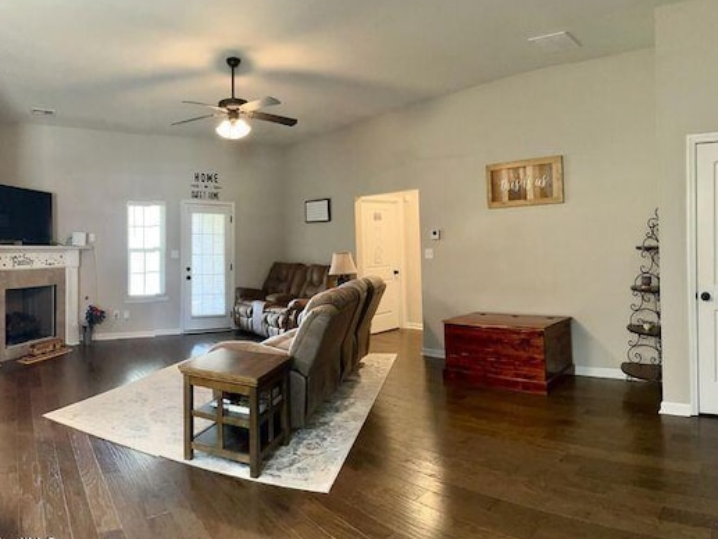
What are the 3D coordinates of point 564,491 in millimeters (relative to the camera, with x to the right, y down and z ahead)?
(1059, 1141, 2606)

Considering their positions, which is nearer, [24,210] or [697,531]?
[697,531]

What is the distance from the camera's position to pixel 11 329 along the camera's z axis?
20.9 ft

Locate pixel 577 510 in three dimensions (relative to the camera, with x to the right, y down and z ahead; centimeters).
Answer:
(104, 115, 241)

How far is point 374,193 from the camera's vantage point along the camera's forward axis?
6.94 m

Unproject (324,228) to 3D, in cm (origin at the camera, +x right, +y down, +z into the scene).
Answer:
(-52, -62, 790)

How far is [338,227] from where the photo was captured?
25.0 feet

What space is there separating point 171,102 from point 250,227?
2794 millimetres

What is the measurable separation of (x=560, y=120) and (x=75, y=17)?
4.22 meters

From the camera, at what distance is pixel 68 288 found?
712cm

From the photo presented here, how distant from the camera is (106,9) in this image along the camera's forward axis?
3774mm

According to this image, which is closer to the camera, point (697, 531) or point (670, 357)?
point (697, 531)

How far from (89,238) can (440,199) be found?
500 cm

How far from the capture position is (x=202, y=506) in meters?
2.58

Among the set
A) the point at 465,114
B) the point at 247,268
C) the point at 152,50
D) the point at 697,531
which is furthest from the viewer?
the point at 247,268

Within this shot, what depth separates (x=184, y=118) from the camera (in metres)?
6.90

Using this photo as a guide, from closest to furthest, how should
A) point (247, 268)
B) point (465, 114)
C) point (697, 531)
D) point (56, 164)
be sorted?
point (697, 531), point (465, 114), point (56, 164), point (247, 268)

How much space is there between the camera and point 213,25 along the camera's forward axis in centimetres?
403

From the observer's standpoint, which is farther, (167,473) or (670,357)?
(670,357)

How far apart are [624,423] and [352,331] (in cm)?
229

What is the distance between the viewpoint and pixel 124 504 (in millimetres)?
2609

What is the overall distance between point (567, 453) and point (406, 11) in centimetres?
323

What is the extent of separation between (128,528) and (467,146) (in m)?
4.76
